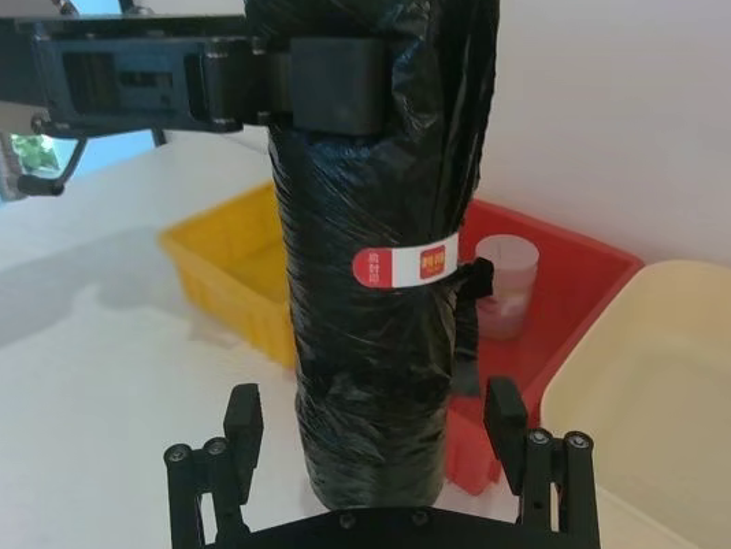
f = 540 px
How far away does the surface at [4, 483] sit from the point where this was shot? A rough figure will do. Looking through the camera, the surface at [4, 483] is about 38 cm away.
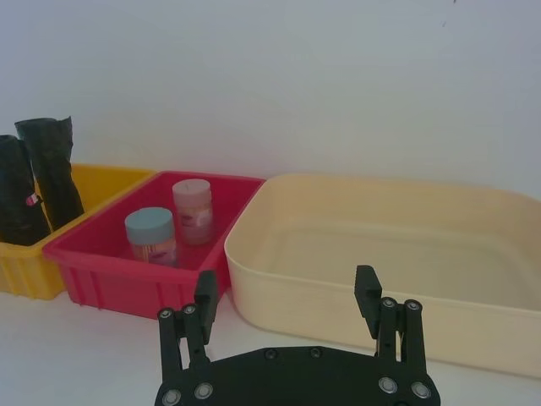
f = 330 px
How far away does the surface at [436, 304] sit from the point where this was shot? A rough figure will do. Looking through the camera, the surface at [436, 304] is about 25 cm away.
